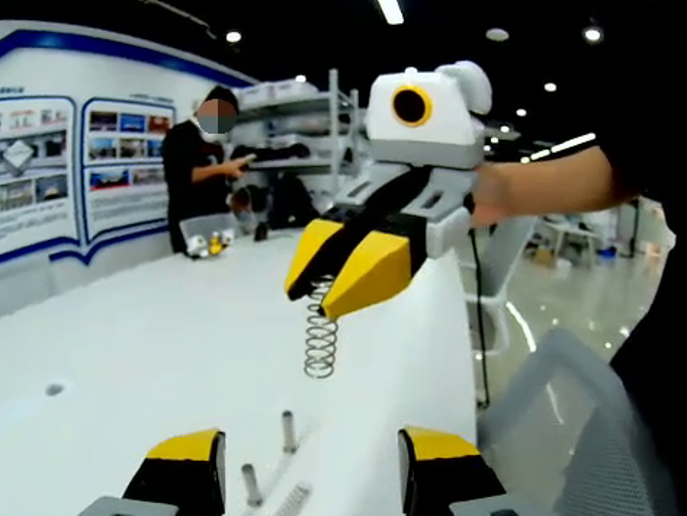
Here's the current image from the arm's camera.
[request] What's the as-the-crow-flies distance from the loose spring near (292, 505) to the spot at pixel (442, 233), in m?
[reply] 0.273 meters
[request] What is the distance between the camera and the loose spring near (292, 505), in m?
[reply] 0.221 meters
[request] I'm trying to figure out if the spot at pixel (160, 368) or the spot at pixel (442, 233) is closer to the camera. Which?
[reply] the spot at pixel (442, 233)
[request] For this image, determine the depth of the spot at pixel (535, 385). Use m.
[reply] 0.291 meters
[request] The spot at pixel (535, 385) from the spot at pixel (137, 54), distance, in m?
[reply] 3.062 meters
